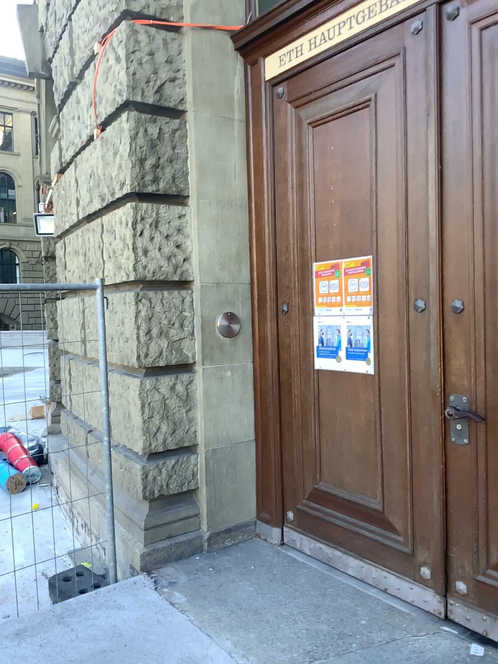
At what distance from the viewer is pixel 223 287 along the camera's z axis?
3.41m

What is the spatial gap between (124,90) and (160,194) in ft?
2.07

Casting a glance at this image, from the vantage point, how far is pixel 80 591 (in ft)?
10.7

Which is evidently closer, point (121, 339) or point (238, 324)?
point (121, 339)

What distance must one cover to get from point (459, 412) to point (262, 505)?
5.30ft

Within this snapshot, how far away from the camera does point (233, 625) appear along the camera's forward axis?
8.40 ft

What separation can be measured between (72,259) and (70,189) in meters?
0.62

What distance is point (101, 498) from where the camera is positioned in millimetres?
3736

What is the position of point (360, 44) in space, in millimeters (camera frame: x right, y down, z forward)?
(566, -1410, 2760)

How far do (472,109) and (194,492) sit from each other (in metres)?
2.55

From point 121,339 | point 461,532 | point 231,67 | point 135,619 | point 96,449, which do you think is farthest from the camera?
point 96,449

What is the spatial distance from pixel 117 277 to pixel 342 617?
7.49 feet

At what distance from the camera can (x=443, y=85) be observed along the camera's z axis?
2398 mm

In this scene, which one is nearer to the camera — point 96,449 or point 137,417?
point 137,417

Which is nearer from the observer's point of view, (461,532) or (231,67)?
(461,532)

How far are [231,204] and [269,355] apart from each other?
38.0 inches

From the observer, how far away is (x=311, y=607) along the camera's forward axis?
2688 millimetres

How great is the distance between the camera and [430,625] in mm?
2488

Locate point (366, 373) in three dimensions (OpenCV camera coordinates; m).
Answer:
(0.61, 0.25, 2.85)

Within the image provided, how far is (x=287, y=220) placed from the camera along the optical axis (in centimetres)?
327

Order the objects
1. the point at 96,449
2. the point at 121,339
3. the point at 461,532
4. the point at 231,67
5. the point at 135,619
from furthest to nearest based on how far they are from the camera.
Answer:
the point at 96,449
the point at 231,67
the point at 121,339
the point at 135,619
the point at 461,532

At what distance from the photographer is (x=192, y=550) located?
3328 mm

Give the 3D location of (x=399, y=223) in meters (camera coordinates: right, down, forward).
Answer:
(0.73, -0.49, 2.64)
